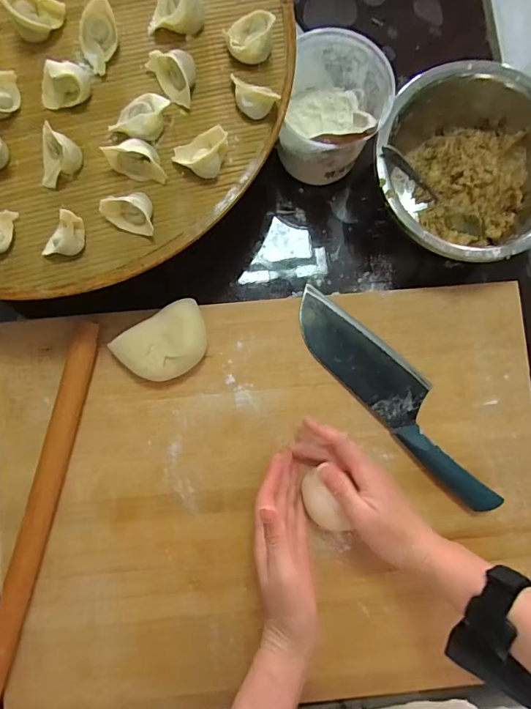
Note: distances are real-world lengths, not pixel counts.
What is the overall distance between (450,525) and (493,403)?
0.451 ft

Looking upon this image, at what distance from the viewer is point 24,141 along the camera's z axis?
1.270 feet

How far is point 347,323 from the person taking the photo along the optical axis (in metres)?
0.48

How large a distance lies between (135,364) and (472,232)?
0.39 m

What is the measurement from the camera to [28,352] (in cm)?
47.4

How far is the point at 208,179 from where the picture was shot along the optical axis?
38.7cm

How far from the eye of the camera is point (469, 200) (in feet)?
1.62

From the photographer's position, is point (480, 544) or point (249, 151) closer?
point (249, 151)

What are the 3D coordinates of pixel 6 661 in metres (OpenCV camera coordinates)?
(-0.248, 0.293, 0.434)

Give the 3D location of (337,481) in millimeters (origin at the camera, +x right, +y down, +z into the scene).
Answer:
(62, 109, 391)

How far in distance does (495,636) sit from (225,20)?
54.8 cm

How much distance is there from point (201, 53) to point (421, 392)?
0.38 meters

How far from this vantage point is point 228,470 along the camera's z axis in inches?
18.37

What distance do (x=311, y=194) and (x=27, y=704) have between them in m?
0.60

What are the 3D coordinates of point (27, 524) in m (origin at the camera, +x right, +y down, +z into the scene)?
(-0.228, 0.163, 0.435)

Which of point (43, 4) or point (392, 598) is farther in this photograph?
point (392, 598)

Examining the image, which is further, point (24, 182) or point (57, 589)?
point (57, 589)

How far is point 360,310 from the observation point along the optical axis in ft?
1.61

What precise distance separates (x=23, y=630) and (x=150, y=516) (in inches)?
6.34

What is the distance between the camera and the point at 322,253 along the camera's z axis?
1.699ft

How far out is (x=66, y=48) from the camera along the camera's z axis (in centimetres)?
39.8
